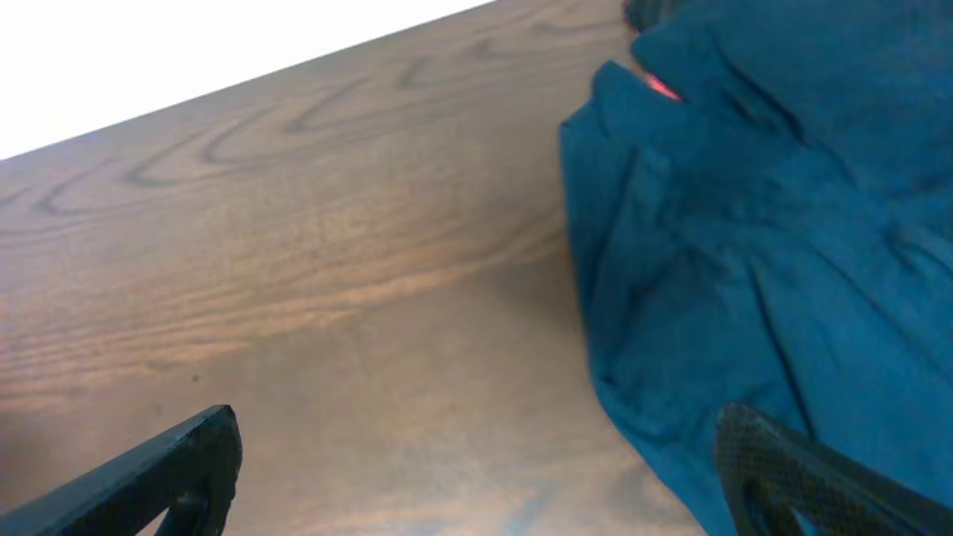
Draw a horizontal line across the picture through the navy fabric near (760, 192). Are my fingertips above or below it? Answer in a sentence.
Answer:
The fingertips appear below the navy fabric near (760, 192) in the picture.
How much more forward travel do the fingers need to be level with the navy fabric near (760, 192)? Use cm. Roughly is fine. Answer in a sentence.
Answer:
The navy fabric near (760, 192) lies ahead of the gripper tips, along the gripper axis, by 29 centimetres.
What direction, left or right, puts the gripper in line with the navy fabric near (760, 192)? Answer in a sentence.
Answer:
Relative to the end effector, the navy fabric near (760, 192) falls on the right.
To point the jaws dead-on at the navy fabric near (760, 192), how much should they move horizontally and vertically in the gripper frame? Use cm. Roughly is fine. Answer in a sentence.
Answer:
The gripper should go 22 centimetres to the right and 3 centimetres down.
